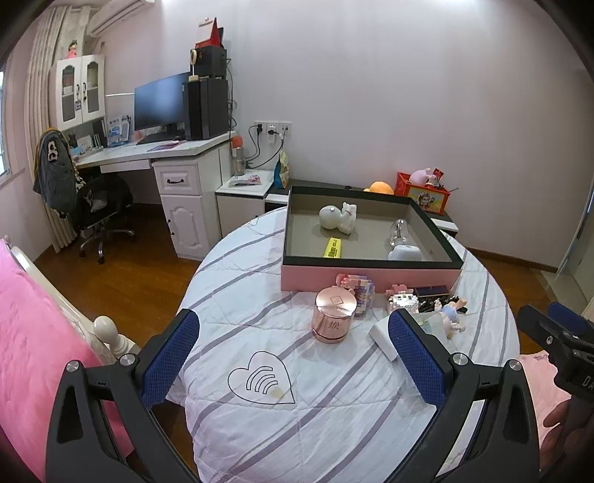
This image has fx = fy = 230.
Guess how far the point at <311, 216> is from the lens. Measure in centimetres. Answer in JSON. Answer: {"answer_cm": 46.8}
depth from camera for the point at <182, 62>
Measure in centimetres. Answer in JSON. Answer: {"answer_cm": 110.0}
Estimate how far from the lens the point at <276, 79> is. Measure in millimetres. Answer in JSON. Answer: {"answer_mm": 1147}
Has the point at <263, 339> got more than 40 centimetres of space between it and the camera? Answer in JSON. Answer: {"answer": false}
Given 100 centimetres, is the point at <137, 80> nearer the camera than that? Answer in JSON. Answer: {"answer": false}
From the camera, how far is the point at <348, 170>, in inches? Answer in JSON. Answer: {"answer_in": 55.8}
